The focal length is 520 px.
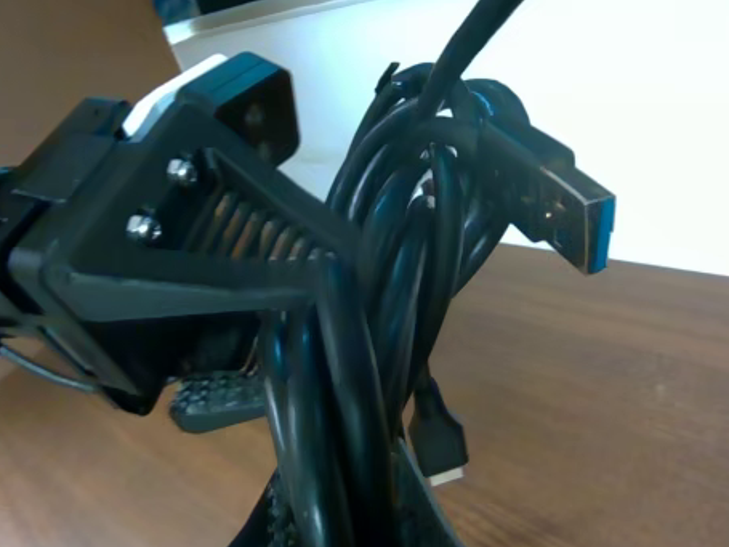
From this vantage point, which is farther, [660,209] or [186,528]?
[660,209]

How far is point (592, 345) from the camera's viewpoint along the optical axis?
576mm

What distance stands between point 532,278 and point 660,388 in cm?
22.9

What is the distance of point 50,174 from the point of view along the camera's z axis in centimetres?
13.4

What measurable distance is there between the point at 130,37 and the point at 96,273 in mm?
1002

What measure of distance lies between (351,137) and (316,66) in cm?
12.1

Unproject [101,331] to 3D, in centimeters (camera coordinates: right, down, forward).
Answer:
(-7.3, 1.6, 14.4)

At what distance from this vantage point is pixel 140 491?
586 mm

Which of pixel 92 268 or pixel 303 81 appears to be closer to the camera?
pixel 92 268

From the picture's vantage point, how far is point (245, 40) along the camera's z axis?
2.897 feet

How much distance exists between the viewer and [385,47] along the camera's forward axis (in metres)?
0.713

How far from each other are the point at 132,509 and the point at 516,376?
45.0cm

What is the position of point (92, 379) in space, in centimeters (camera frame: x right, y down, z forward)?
(-8.9, 3.5, 16.9)

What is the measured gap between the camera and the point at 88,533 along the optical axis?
55.8 centimetres

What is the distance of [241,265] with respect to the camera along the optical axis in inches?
5.04

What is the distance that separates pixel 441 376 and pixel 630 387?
0.196m

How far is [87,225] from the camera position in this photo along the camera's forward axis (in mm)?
121

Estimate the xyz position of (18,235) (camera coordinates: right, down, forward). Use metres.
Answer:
(-0.085, -0.010, 0.127)

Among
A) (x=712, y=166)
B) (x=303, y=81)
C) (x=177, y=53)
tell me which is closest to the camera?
(x=712, y=166)

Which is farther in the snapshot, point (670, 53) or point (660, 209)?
point (660, 209)

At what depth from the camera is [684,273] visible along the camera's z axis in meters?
0.624

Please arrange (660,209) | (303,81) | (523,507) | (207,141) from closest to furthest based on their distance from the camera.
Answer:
(207,141)
(523,507)
(660,209)
(303,81)

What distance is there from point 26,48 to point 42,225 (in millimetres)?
908
